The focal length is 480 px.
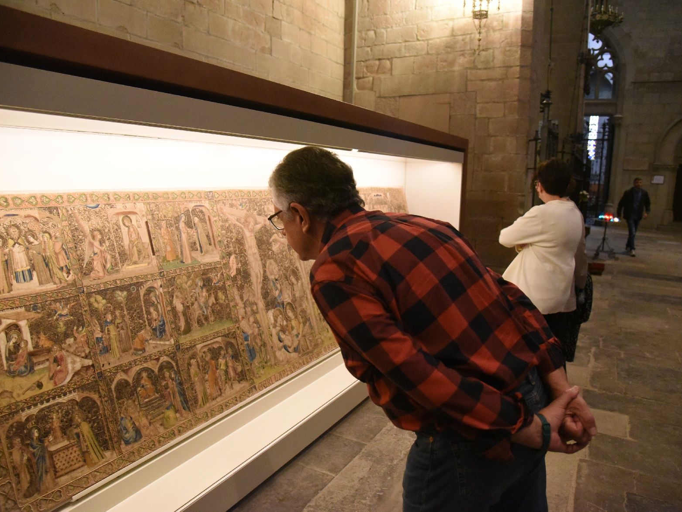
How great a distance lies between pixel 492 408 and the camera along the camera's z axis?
3.57 ft

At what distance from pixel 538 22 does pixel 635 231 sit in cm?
694

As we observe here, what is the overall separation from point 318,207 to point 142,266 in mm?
1281

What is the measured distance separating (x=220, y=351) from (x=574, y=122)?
1281 cm

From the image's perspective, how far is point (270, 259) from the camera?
302 cm

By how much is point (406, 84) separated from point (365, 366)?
626 cm

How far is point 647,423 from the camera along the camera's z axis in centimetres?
347

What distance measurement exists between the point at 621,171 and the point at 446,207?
55.0 feet

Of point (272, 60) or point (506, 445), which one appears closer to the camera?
point (506, 445)

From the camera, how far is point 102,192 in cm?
211

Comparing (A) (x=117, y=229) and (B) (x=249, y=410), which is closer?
(A) (x=117, y=229)

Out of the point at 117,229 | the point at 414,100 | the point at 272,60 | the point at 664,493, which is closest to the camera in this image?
the point at 117,229

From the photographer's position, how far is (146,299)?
87.0 inches

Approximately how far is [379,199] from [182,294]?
2125mm

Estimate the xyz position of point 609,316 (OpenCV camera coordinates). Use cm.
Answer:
(341, 77, 612)

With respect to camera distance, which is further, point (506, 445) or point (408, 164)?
point (408, 164)

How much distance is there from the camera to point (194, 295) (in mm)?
2445

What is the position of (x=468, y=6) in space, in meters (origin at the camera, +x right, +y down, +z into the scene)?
(1.62, -3.18, 6.12)

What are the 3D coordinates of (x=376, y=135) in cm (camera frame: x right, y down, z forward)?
(23, -77, 305)

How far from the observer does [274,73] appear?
18.8 feet

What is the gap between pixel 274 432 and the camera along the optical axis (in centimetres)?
263

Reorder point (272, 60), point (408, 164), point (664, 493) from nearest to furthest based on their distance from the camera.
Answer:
1. point (664, 493)
2. point (408, 164)
3. point (272, 60)

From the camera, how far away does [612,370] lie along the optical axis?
440cm
